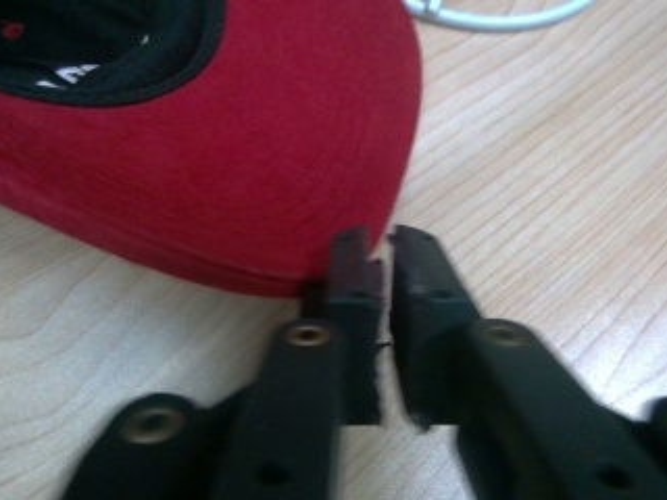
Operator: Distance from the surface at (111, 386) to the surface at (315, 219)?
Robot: 7.5 centimetres
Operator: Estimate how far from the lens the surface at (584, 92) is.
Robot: 17.5 centimetres
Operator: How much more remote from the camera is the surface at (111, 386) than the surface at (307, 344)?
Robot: 5.7 centimetres
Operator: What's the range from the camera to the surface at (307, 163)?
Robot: 13.8 centimetres
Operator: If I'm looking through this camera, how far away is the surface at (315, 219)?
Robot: 12.9 centimetres
